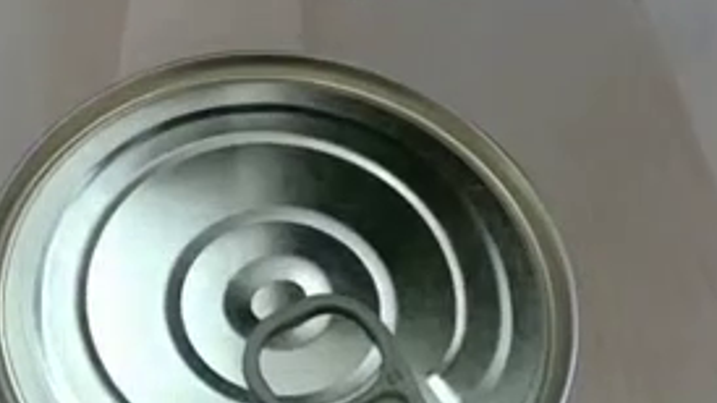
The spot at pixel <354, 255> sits 12.3 cm from the camera.
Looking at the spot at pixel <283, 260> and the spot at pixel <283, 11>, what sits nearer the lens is the spot at pixel <283, 260>.
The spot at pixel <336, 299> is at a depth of 11.6 cm.
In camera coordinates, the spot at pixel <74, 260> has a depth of 11.4 cm.
